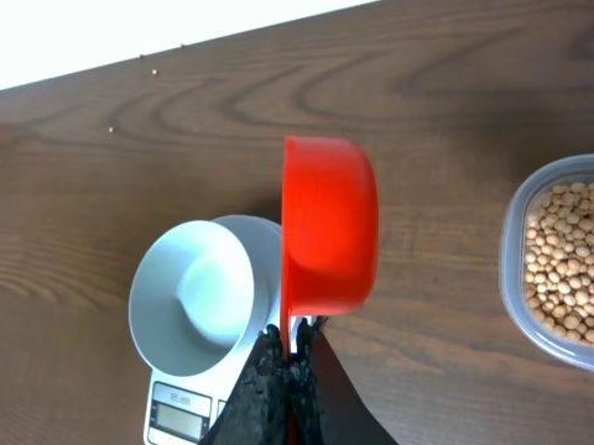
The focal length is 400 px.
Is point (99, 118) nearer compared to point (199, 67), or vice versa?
point (199, 67)

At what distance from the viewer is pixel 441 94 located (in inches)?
14.01

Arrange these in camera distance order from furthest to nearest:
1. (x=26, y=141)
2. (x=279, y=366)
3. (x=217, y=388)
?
(x=26, y=141), (x=217, y=388), (x=279, y=366)

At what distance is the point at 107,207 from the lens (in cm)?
49.6

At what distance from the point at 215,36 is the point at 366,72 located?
8.55 inches

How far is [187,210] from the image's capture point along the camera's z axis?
439mm

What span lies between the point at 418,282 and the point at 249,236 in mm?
144

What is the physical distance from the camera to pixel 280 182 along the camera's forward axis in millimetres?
399

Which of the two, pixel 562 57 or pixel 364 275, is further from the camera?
pixel 562 57

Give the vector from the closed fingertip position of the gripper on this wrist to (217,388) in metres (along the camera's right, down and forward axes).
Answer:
(-0.064, 0.107, 0.244)

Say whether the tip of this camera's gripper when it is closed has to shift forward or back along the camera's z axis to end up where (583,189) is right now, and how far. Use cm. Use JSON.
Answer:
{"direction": "forward", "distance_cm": 14.8}

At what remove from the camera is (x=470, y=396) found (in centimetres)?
28.4

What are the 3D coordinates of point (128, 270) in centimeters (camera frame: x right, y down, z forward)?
(-19.4, 5.4, 45.1)

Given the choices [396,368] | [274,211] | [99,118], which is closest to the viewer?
[396,368]

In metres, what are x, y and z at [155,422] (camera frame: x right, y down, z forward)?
(-0.130, 0.183, 0.360)

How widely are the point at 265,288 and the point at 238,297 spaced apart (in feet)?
0.113

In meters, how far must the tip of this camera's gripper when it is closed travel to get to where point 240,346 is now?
0.194

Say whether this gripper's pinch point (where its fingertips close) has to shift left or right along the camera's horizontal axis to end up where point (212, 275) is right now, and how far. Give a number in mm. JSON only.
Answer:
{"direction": "left", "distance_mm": 71}

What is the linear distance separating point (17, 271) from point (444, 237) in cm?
55.1

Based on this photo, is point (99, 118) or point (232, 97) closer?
point (232, 97)

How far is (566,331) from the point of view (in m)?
0.226

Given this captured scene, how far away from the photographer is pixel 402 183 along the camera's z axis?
1.141 ft

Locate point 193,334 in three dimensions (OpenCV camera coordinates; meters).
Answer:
(-0.090, 0.097, 0.343)

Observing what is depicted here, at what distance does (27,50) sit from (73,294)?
388 millimetres

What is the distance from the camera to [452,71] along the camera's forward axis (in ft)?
1.176

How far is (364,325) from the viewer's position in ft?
1.072

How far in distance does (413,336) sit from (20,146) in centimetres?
65.7
